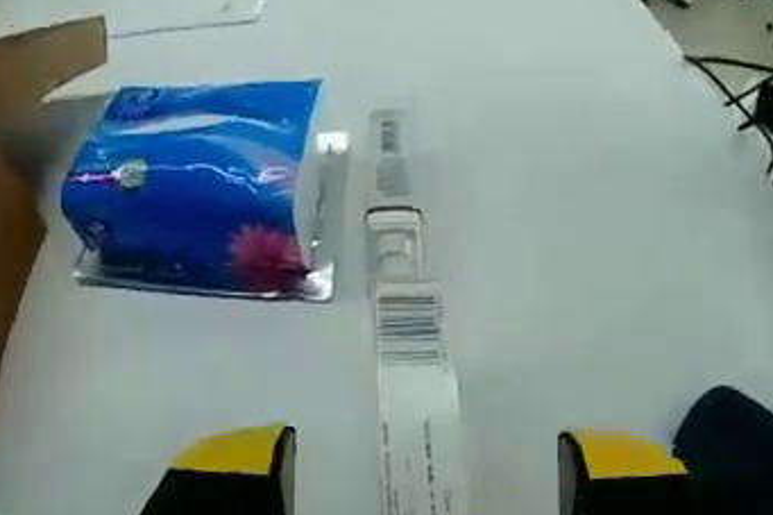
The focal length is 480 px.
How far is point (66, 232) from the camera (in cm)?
24.8
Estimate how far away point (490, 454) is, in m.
0.192
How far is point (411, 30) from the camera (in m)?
0.408
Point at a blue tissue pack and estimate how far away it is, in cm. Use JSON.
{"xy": [191, 191], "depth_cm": 20.4}
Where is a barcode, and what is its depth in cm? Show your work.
Position in the image: (409, 316)
Opposite edges: (377, 327), (440, 327)
Size in pixels = 440 − 377 = 63 px
True size ≈ 2.2 cm
Depth = focal length × true size ÷ size in pixels = 480 × 2.2 ÷ 63 = 16.8 cm
